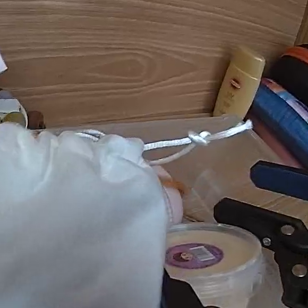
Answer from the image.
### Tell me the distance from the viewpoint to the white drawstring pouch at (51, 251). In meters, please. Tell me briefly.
The camera is separated from the white drawstring pouch at (51, 251) by 0.085 m.

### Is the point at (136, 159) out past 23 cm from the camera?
Nope

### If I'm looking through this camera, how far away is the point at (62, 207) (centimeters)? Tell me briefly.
From the viewpoint of this photo, the point at (62, 207) is 8.9 cm away.

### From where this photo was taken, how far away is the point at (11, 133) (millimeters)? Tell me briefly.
The point at (11, 133) lies at roughly 96 mm from the camera.

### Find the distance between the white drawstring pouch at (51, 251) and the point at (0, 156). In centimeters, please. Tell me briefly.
Going straight from the white drawstring pouch at (51, 251) to the point at (0, 156) covers 3.3 cm.

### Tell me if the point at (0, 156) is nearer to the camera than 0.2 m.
Yep

